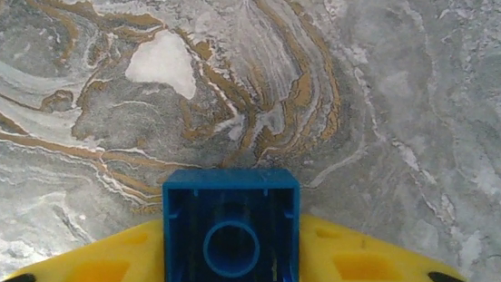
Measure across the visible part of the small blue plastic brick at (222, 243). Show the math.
True size ≈ 3.1 cm
Edge pixels: (164, 243), (298, 243)
Apparent size = 298 - 164 = 134 px
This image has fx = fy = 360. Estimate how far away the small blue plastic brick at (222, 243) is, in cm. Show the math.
Distance from the camera = focal length * true size / apparent size = 360 * 3.1 / 134 = 8.3 cm
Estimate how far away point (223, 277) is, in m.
0.085
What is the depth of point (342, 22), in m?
0.105
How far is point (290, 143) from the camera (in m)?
0.104
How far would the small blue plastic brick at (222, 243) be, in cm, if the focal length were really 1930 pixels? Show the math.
Distance from the camera = focal length * true size / apparent size = 1930 * 3.1 / 134 = 44.6 cm
